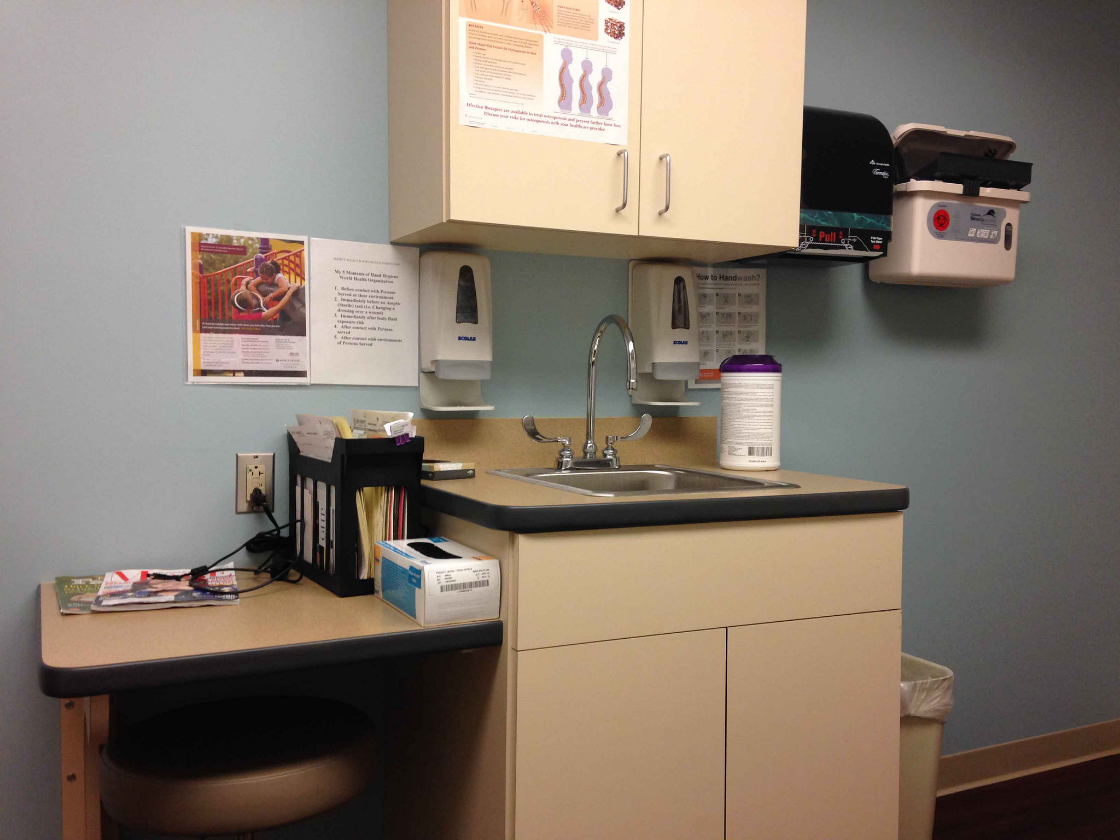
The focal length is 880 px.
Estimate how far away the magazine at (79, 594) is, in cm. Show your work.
Edges: (55, 582), (102, 582)
Actual size ≈ 8.0 cm
Apparent size = 102 − 55 = 47 px
Distance = focal length × actual size / apparent size = 880 × 8.0 / 47 = 149.8 cm
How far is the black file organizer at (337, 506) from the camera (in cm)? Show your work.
Edges: (356, 438), (356, 596)
Actual size ≈ 27.4 cm
Apparent size = 596 − 438 = 158 px
Distance = focal length × actual size / apparent size = 880 × 27.4 / 158 = 152.6 cm
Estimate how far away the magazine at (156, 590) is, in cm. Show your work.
Edges: (96, 594), (237, 587)
Actual size ≈ 23.8 cm
Apparent size = √((237 − 96)² + (594 − 587)²) = 141 px
Distance = focal length × actual size / apparent size = 880 × 23.8 / 141 = 148.5 cm
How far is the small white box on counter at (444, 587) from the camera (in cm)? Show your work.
Edges: (374, 581), (500, 581)
Actual size ≈ 19.5 cm
Apparent size = 500 − 374 = 126 px
Distance = focal length × actual size / apparent size = 880 × 19.5 / 126 = 136.2 cm
